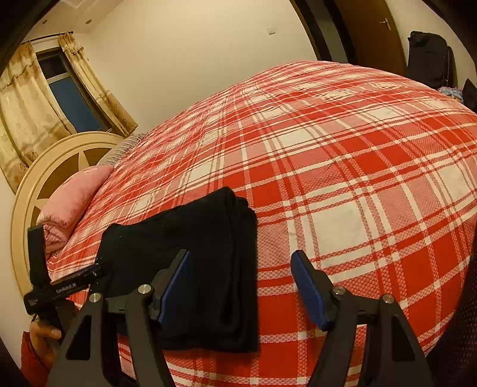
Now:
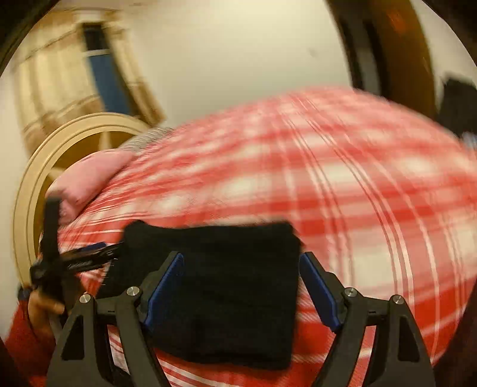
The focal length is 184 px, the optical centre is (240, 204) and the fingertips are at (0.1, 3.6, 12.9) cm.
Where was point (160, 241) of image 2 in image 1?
[131, 238]
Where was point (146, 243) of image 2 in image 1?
[121, 244]
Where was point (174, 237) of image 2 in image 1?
[141, 230]
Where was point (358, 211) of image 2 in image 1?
[318, 172]
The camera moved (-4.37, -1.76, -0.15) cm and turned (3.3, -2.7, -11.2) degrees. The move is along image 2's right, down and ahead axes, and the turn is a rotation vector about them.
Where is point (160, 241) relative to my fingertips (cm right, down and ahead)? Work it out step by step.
Match in image 1: (131, 238)
Lens distortion: too large to triangulate
Estimated depth ≈ 22.4 cm
Right of the camera ≈ -10.6 cm
Down from the camera ≈ 4.8 cm
From the fingertips = (right, down, depth) − fingertips = (-10.6, 4.8, 22.4) − (0.1, 3.6, 12.9) = (-10.7, 1.2, 9.5) cm
Between the fingers? no
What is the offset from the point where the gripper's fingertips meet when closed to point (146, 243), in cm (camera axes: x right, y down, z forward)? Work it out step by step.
Match in image 1: (121, 244)
Lens distortion: too large to triangulate
Estimated depth ≈ 22.9 cm
Right of the camera ≈ -13.1 cm
Down from the camera ≈ 5.5 cm
From the fingertips = (right, down, depth) − fingertips = (-13.1, 5.5, 22.9) − (0.1, 3.6, 12.9) = (-13.2, 1.9, 10.0) cm
Between the fingers? no
